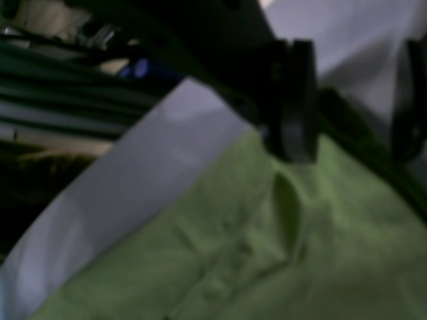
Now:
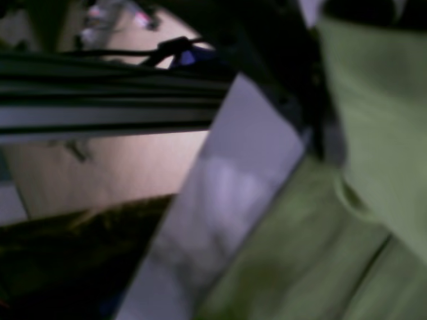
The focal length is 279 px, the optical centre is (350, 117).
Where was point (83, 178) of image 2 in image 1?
hidden
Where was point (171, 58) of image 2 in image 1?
[124, 62]
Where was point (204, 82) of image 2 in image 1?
[143, 96]
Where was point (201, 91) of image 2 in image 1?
[133, 106]
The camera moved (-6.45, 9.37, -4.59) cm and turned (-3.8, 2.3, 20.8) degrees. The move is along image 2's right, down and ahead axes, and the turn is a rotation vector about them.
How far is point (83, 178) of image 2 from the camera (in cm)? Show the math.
Same point in image 1: hidden, so can't triangulate
Depth ~ 161.1 cm
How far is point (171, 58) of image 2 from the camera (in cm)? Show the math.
Same point in image 1: (124, 62)
Lens distortion: too large to triangulate
Depth ~ 41.5 cm
